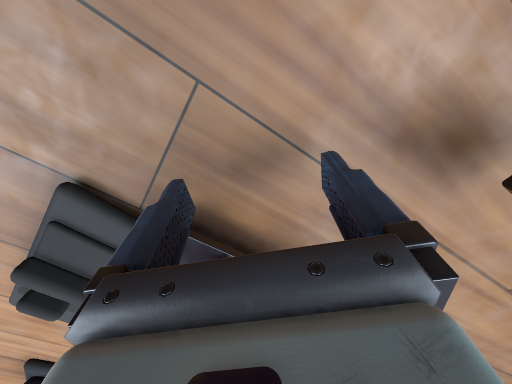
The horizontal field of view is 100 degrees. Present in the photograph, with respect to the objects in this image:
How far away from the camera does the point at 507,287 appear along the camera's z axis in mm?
278

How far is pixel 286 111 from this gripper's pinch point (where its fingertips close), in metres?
0.06

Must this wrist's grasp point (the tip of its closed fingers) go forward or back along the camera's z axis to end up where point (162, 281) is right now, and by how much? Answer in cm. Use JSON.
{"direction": "back", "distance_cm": 8.8}

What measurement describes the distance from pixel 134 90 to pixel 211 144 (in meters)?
0.07

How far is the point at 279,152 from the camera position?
181mm

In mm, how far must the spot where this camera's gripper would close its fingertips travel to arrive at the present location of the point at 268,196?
56

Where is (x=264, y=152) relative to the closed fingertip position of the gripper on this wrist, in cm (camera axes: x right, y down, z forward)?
(0.9, -2.7, 2.8)

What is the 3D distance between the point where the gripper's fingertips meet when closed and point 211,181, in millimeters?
60

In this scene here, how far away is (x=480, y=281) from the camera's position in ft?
0.89

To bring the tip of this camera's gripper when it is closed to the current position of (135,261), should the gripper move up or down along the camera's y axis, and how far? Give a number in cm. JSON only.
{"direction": "down", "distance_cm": 3.5}

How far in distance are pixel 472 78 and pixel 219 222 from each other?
0.23 m

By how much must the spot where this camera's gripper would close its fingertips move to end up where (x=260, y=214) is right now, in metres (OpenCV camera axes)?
(0.006, 0.029, 0.066)

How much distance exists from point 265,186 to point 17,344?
0.59m

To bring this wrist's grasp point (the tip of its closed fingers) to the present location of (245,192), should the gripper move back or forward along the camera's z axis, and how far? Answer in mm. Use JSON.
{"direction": "forward", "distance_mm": 51}

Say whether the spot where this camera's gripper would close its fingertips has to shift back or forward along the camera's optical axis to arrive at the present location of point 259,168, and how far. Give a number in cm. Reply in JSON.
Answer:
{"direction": "forward", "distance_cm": 3.6}

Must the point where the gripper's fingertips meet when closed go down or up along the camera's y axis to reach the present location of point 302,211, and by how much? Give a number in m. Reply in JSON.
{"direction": "down", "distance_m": 0.026}

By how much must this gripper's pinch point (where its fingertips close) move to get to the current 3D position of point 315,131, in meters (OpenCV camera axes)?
(0.049, -0.041, 0.017)

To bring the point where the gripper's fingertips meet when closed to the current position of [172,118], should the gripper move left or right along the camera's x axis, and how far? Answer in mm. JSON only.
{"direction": "left", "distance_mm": 63}

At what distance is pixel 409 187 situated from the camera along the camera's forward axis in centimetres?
19.7

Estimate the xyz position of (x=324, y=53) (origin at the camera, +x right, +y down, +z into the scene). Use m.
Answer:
(0.045, -0.091, 0.141)
